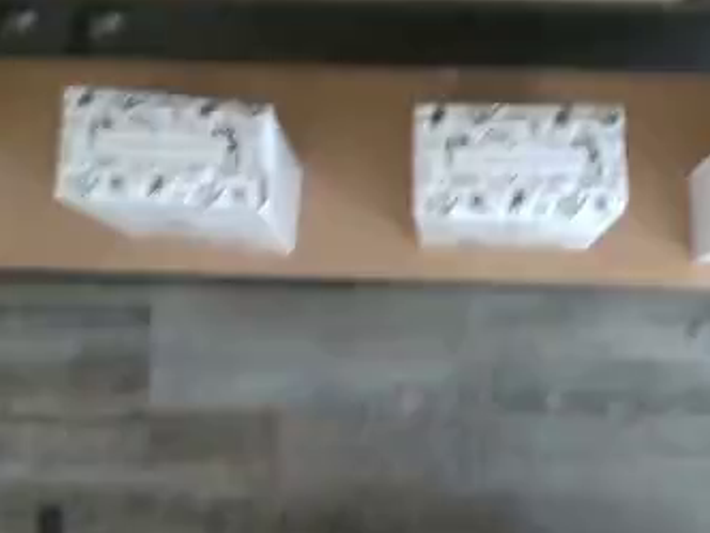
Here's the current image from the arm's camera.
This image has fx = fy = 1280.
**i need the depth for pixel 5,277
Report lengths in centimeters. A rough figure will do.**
101

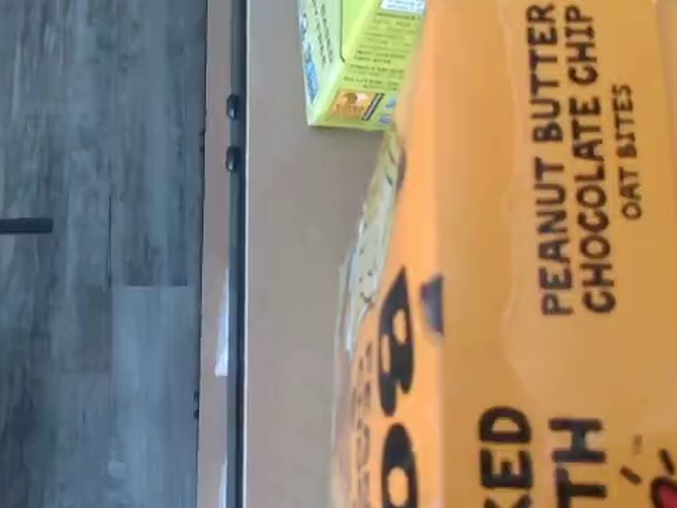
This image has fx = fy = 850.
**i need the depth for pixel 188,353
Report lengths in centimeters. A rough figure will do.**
96

